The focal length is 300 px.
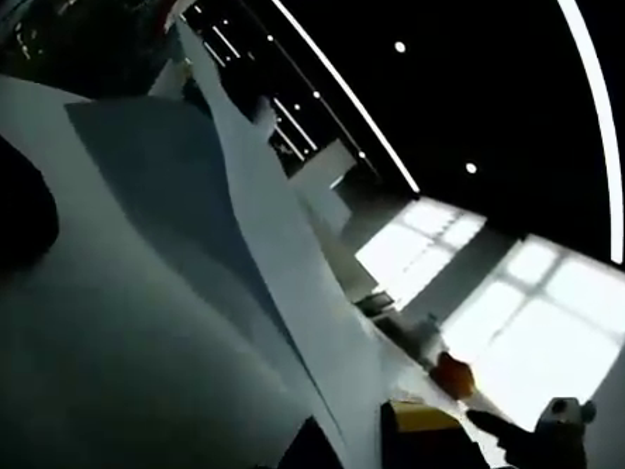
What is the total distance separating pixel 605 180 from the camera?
1490 mm

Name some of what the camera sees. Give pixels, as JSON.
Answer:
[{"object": "lifted white sheet", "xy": [180, 288]}]

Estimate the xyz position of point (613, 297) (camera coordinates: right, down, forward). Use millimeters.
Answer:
(2573, 497, 1537)

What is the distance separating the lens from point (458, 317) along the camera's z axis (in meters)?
2.699

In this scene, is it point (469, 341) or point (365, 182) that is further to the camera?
point (365, 182)

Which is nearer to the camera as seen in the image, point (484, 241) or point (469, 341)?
point (469, 341)

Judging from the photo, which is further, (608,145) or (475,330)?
(475,330)

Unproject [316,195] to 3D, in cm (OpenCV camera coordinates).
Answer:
(1.1, -14.9, 112.5)

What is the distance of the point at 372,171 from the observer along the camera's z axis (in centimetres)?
572.0

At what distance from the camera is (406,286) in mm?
3543

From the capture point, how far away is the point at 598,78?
0.871 m

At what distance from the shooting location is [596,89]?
93.6cm

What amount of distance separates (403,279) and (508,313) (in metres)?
1.534

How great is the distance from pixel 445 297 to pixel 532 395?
1518 mm

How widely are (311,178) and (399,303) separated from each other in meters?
3.223

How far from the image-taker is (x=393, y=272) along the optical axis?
12.766 ft

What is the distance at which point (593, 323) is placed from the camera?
5.153 feet

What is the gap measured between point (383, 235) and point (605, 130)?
374.9 cm
